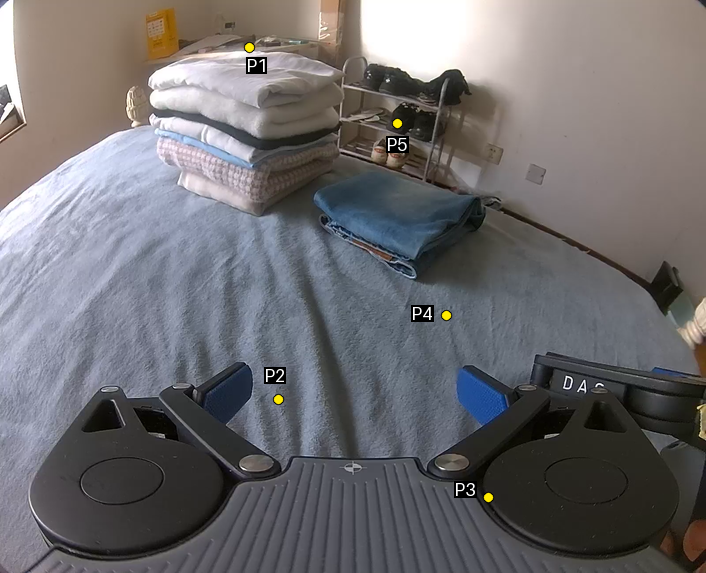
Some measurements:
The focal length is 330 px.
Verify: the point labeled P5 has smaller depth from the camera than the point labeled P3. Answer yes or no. no
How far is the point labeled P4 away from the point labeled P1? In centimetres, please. 143.9
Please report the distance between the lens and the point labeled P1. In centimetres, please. 112.2
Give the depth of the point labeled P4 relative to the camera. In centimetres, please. 41.1
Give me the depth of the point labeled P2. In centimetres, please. 31.8
